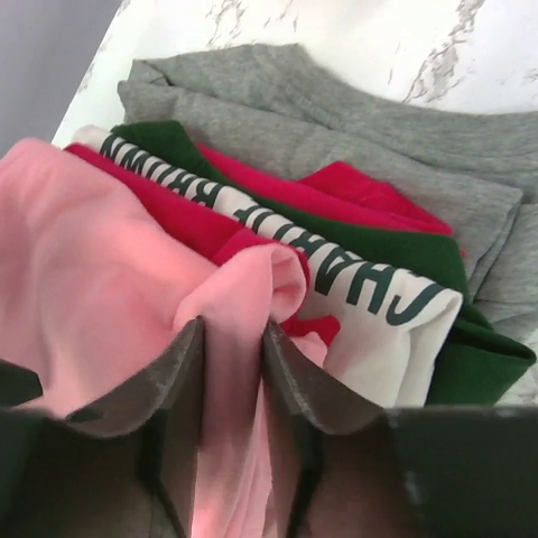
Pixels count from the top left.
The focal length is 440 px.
sideways move to the dark green garment located at (480, 363): right by 3.3 inches
